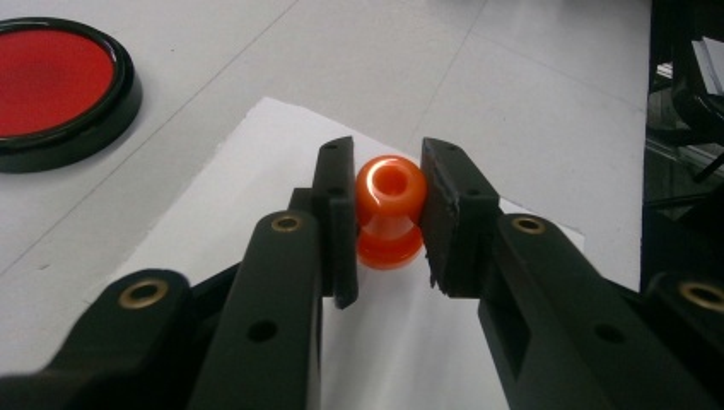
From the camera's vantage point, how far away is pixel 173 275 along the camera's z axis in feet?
0.204

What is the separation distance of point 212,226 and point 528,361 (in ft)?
0.357

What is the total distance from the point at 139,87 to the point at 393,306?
0.445 feet

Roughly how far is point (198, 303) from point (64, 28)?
0.497 feet

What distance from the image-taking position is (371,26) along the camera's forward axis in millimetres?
203

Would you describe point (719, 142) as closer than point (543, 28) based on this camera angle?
No

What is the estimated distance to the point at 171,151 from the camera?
0.144m

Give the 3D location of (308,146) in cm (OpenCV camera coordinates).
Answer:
(-2.3, -2.5, 15.6)

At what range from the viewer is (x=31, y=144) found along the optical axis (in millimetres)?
123

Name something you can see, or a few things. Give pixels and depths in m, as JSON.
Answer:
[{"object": "paper sheet", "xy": [256, 171], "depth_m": 0.146}, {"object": "red disc", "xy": [55, 84], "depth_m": 0.137}]

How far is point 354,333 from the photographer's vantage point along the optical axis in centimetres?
12.1

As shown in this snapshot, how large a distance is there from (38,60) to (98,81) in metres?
0.025

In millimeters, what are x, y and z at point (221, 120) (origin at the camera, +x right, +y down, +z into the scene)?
(-59, -36, 155)

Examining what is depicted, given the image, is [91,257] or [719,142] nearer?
[91,257]

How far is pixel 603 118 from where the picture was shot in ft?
0.645

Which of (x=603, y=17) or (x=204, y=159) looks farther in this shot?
(x=603, y=17)

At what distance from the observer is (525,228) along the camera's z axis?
77 mm

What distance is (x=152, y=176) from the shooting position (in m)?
0.138
